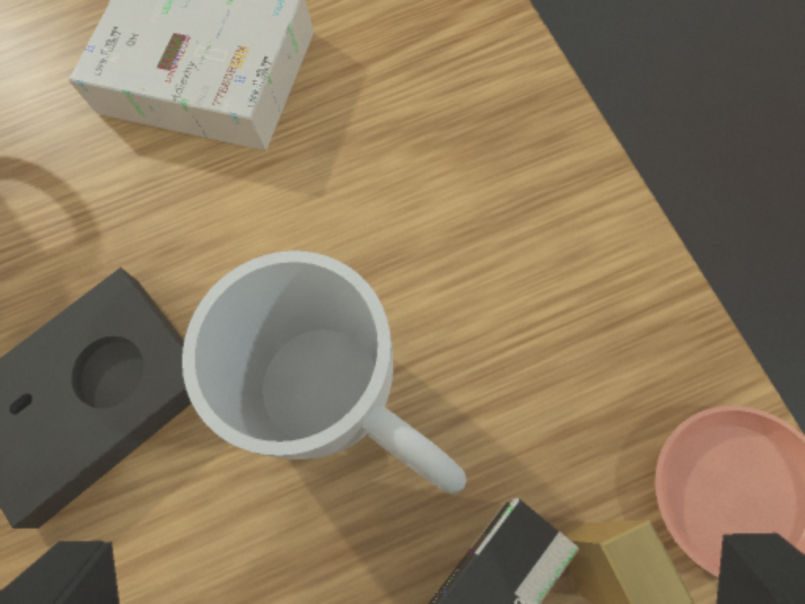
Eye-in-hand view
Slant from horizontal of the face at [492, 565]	0 deg
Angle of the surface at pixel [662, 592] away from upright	90 deg
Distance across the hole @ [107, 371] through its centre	1.2 inches
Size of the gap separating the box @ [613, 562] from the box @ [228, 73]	8.9 inches
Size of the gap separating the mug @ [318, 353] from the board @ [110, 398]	0.6 inches
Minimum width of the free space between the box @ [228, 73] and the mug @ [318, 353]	3.6 inches
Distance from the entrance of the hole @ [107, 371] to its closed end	0.3 inches
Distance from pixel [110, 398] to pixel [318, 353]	3.6 inches
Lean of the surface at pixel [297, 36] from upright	0 deg
